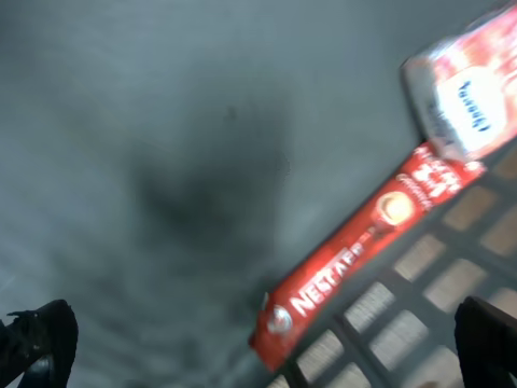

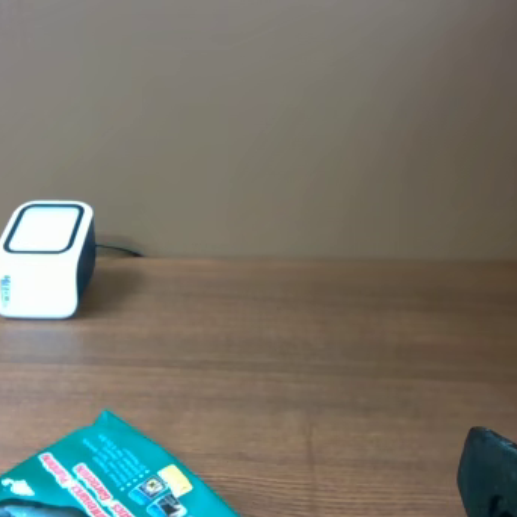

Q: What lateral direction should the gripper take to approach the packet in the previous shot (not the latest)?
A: right
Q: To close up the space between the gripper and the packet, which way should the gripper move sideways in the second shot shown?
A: left
